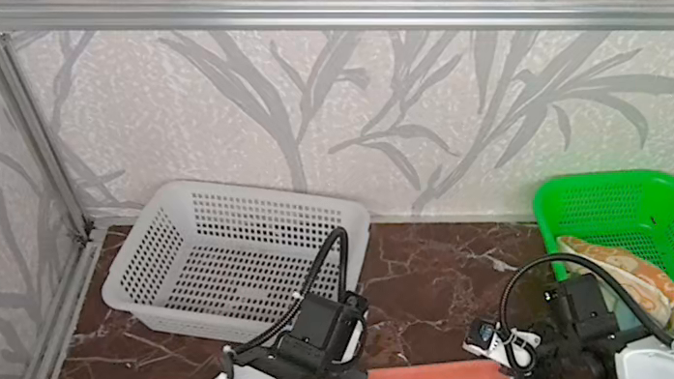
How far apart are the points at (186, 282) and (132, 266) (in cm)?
10.2
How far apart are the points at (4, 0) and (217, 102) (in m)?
0.31
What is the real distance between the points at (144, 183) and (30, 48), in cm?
27.6
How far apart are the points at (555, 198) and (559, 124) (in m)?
0.12
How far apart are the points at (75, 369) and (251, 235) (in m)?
0.34
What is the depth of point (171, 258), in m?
1.16
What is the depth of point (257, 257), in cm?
119.1
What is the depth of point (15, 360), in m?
1.09
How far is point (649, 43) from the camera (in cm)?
103.5
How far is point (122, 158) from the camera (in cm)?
117.5
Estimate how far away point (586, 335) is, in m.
0.80
